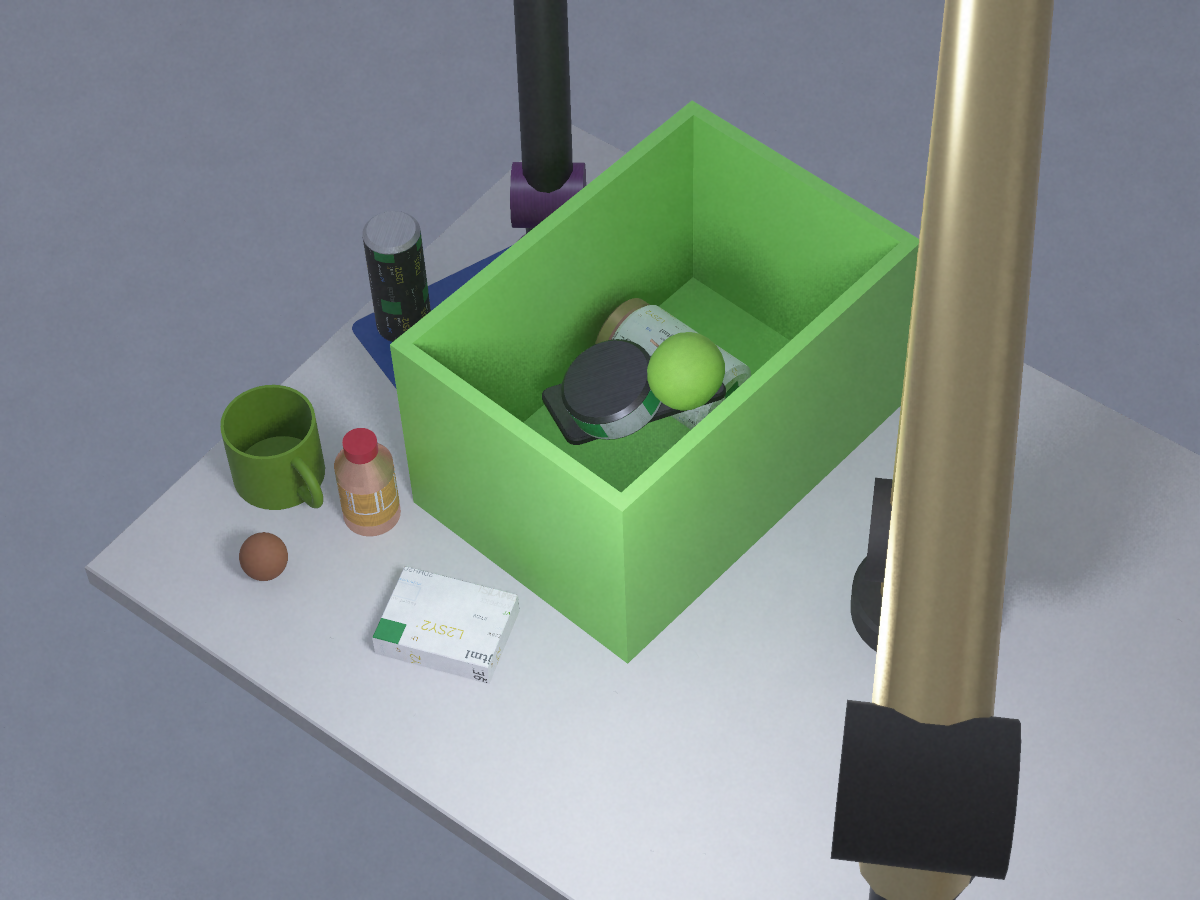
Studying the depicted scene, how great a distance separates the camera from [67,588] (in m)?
2.952

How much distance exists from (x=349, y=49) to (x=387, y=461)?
1538 mm

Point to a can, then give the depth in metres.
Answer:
[610, 390], 2.066 metres

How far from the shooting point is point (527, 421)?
7.323 ft

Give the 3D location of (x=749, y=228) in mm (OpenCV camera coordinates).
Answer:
(136, -202, 2213)

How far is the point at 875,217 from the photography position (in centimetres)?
208.1

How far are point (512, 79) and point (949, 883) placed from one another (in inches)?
90.08

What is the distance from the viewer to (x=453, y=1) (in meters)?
3.577

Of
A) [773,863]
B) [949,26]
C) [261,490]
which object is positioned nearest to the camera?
[949,26]

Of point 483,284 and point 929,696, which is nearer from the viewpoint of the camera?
point 929,696

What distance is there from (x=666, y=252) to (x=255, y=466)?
17.19 inches

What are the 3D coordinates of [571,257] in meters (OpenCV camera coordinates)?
(-0.025, -0.169, 2.134)

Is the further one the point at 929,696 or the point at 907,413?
the point at 907,413

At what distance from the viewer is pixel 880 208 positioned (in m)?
3.299

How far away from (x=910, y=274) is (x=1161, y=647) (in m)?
0.383

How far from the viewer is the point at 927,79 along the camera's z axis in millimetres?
3449

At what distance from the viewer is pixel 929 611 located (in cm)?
133.0

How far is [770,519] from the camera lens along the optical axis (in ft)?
7.026
